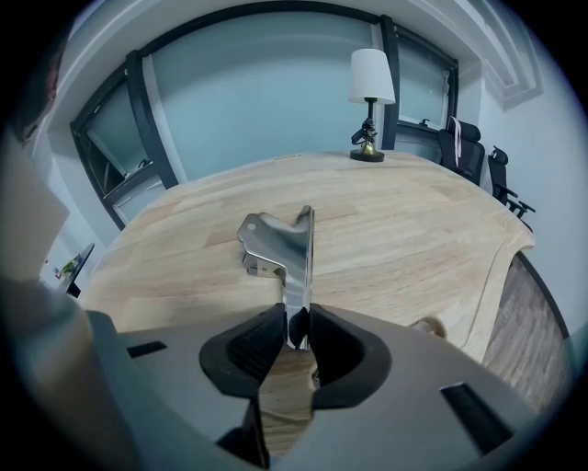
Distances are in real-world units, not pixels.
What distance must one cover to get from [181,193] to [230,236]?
0.450 metres

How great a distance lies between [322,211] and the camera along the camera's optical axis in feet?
0.701

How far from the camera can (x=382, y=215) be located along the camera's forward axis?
0.189m

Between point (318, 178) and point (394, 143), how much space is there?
111.7 centimetres

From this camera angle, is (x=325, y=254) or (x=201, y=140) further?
(x=201, y=140)

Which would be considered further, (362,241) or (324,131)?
(324,131)

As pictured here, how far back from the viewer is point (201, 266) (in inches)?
6.12

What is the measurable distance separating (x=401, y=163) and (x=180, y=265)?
0.690 m

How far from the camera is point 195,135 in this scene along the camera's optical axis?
0.687 m

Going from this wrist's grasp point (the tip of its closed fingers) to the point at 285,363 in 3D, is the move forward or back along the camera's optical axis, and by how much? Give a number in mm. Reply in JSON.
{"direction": "back", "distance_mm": 23}

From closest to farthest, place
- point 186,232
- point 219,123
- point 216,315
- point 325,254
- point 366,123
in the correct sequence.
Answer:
point 216,315, point 325,254, point 186,232, point 366,123, point 219,123

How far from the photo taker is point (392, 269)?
4.88 inches

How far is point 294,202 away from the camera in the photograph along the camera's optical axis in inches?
9.58

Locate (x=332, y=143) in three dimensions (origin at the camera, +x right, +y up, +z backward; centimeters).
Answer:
(26.4, 69.3, -89.6)

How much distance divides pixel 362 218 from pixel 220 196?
325mm

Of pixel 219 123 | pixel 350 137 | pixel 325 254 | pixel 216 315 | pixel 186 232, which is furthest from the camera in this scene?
pixel 350 137

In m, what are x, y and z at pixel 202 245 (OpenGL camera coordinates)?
(-0.141, -0.012, -0.186)

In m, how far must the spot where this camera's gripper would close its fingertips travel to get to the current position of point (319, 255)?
0.063

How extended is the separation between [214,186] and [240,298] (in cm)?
41.7

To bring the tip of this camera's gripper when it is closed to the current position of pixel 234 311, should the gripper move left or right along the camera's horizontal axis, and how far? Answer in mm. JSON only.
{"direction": "left", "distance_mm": 49}

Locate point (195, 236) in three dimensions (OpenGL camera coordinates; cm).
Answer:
(-17.1, 0.0, -20.5)

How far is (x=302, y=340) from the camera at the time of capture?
9.9 centimetres

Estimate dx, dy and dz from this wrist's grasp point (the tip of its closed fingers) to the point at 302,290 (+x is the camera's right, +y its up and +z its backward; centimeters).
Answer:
(1.2, 0.8, -0.7)

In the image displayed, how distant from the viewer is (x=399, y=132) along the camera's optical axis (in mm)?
830

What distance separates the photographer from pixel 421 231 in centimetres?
15.6

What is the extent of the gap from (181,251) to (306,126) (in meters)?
1.022

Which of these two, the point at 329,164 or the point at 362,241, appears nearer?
the point at 362,241
